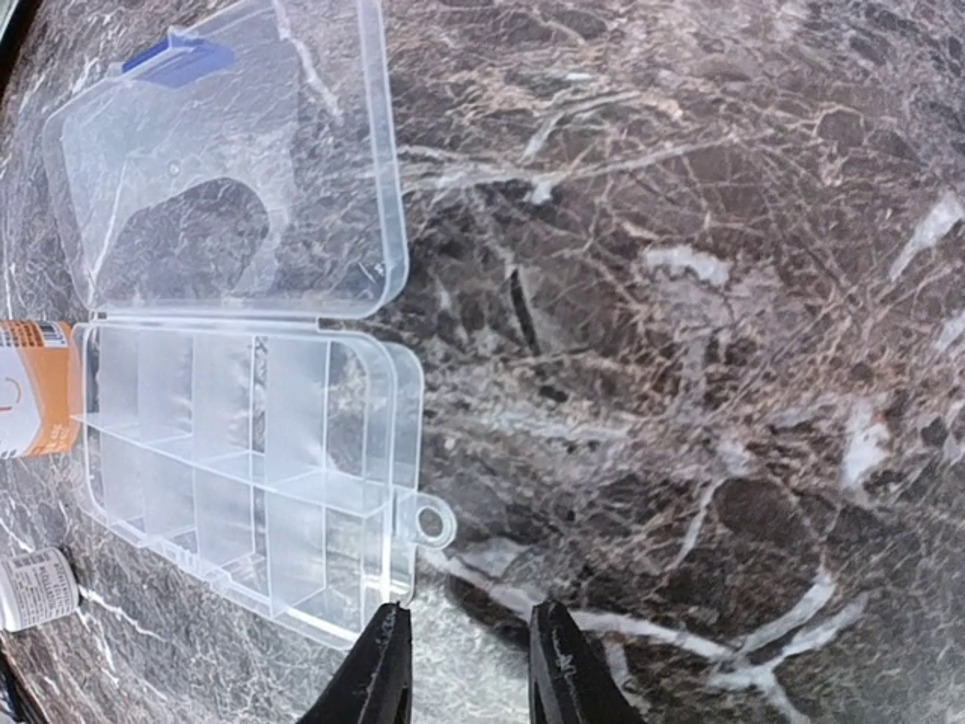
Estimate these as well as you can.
Operator: If the image were flipped only top to bottom, which side of the white bottle @ (52, 596) would the lid @ (222, 172) be on, left or right?
Robot: right
Operator: If you trim the photo inward from its right edge, which gets cut off first, the white bottle @ (52, 596) or the lid @ (222, 172)?
Robot: the lid
